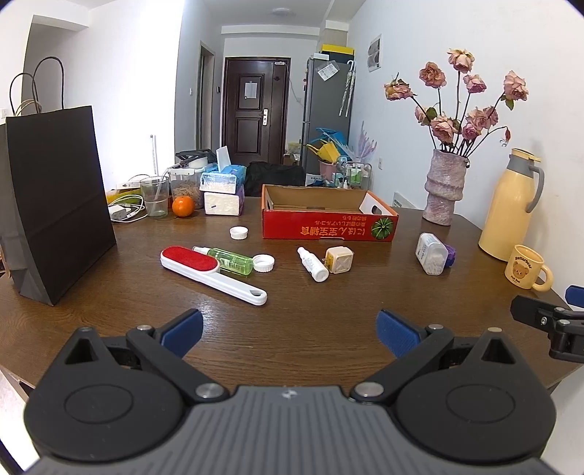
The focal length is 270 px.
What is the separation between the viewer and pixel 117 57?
6.874ft

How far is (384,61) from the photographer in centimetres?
181.9

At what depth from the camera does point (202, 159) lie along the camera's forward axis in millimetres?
749

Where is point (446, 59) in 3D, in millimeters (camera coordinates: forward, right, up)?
(1004, 810, 963)

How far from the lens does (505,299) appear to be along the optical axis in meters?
0.443

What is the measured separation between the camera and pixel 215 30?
10.716ft

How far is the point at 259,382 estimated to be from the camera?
287 millimetres

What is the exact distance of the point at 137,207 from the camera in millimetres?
760

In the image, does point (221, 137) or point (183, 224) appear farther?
point (221, 137)

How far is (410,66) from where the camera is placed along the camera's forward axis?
1418mm

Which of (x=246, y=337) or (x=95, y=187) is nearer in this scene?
(x=246, y=337)

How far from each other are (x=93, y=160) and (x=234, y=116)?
15.175 ft

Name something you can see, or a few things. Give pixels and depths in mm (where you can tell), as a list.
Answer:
- beige plug cube [340, 259]: 501 mm
- glass [155, 197]
- clear swab container [431, 254]
- small white bottle [313, 263]: 494 mm
- green bottle [232, 259]: 485 mm
- black paper bag [55, 208]

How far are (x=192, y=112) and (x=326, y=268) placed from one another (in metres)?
3.378

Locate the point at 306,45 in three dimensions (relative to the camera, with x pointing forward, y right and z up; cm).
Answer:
(389.2, 28.5, 351.0)

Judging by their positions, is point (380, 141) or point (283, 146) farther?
point (283, 146)

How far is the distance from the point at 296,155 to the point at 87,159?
415.0 centimetres

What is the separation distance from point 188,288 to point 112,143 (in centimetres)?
312.3
